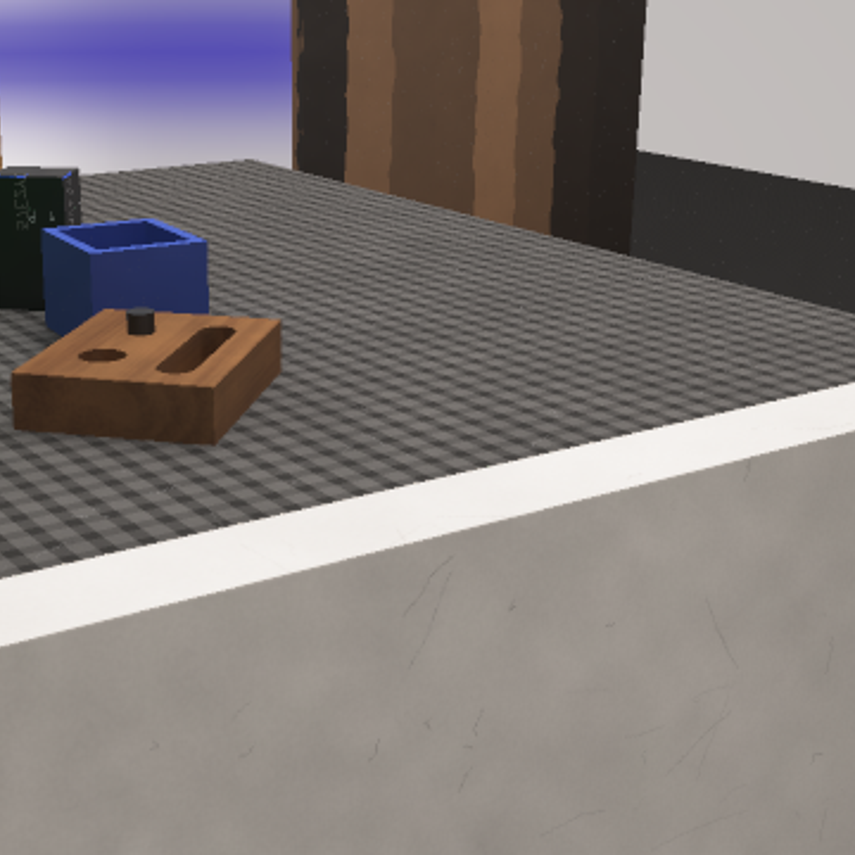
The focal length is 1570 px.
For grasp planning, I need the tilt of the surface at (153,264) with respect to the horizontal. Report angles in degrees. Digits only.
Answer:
90
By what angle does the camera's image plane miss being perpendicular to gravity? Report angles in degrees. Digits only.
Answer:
72
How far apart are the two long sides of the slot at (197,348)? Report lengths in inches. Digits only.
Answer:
0.8
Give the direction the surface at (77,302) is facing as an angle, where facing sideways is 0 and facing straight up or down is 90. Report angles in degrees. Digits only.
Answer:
0
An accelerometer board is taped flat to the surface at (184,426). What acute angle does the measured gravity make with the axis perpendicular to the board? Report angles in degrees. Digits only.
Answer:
90
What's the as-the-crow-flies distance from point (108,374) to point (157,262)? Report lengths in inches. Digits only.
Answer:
6.1
